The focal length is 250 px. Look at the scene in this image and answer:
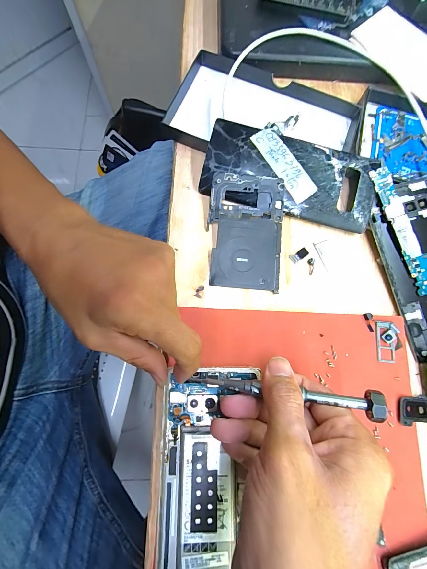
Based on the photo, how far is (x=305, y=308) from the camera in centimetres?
21.4

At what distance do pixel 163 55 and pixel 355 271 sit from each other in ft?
2.52

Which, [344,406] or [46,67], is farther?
[46,67]

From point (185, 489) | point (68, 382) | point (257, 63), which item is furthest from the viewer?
point (68, 382)

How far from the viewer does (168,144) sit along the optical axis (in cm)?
36.3

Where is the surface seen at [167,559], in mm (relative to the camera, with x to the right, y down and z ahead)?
(-30, 178, 163)

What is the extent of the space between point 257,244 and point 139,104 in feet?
2.68

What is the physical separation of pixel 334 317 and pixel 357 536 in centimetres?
14.0

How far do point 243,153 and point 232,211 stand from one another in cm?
5.4

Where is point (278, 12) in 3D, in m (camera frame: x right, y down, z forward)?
(0.067, -0.277, 0.257)

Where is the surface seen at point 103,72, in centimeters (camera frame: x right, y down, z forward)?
(-33.0, -64.0, 75.9)

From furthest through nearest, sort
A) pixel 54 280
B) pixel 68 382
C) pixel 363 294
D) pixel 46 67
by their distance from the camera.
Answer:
1. pixel 46 67
2. pixel 68 382
3. pixel 363 294
4. pixel 54 280

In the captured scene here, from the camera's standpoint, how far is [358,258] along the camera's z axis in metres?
0.23

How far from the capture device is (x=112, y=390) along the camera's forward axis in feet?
1.55

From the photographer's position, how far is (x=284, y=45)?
25.7 cm

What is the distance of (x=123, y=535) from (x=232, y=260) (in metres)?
0.38

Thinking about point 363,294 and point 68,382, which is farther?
point 68,382

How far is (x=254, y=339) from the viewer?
202 millimetres

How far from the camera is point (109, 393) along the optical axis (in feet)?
1.54

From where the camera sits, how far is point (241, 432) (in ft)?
0.53

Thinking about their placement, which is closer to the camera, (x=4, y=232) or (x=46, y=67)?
(x=4, y=232)

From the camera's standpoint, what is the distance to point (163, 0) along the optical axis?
603mm

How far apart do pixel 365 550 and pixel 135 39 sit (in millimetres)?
943
